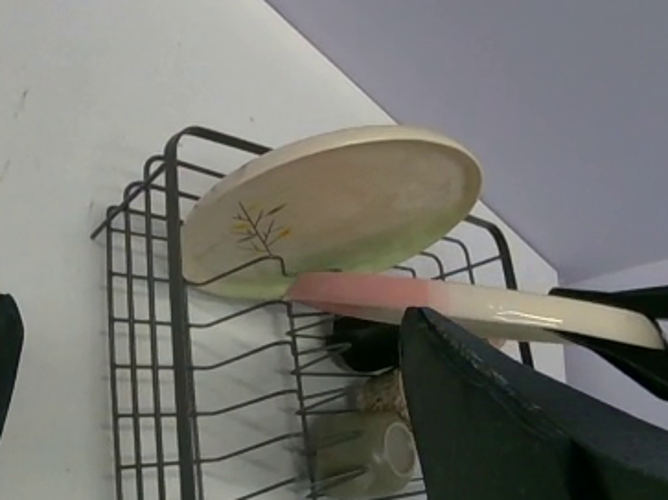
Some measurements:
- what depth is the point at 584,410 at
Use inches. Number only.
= 3.7
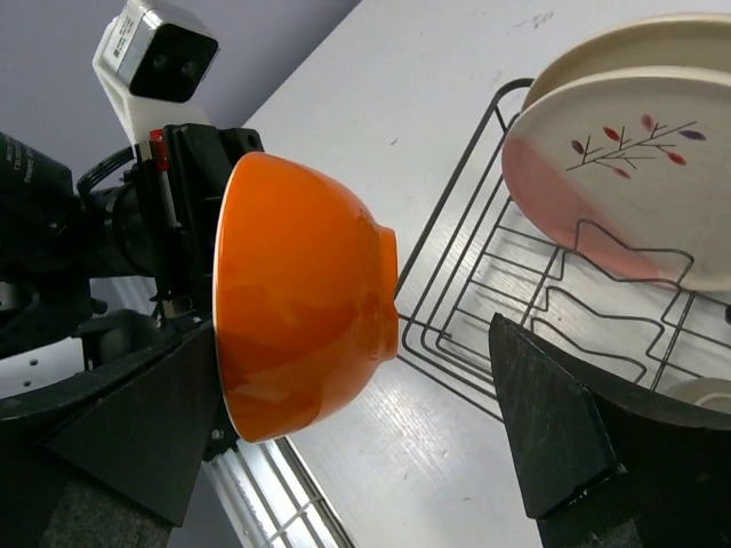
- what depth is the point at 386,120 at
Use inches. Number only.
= 21.8
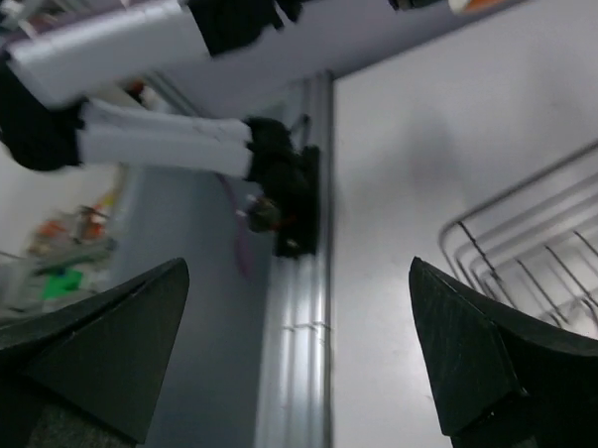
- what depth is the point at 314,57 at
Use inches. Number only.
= 29.4
